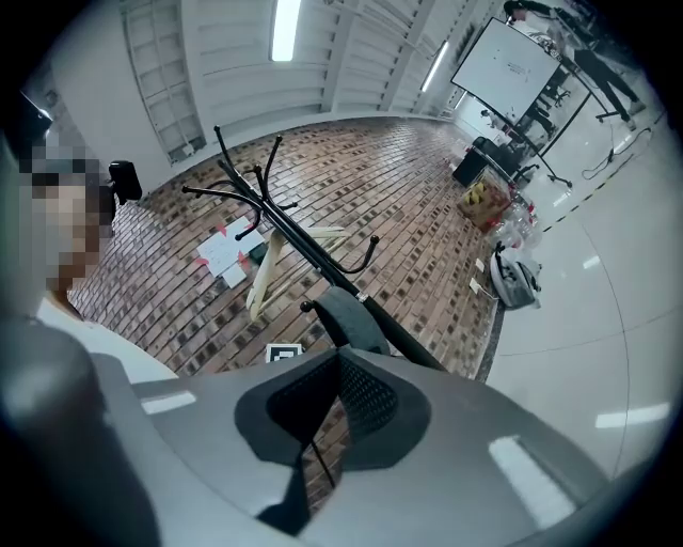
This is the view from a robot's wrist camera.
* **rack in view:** Yes.
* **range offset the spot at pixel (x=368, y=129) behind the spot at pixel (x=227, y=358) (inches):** 39.8
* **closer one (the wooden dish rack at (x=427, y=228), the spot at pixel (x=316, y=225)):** Wooden dish rack not visible.
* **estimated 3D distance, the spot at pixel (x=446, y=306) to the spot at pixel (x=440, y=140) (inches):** 122.6
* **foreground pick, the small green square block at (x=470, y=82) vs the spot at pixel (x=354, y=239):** No small green square block visible.
